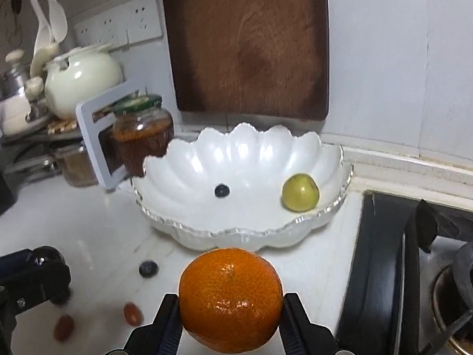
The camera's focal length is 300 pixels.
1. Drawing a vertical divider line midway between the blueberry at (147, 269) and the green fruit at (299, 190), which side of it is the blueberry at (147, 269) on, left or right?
left
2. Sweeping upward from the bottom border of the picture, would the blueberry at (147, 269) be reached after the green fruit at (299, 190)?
no
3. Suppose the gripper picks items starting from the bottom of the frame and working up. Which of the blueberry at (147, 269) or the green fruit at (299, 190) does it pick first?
the blueberry
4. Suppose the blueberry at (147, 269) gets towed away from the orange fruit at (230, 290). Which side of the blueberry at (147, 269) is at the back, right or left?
right
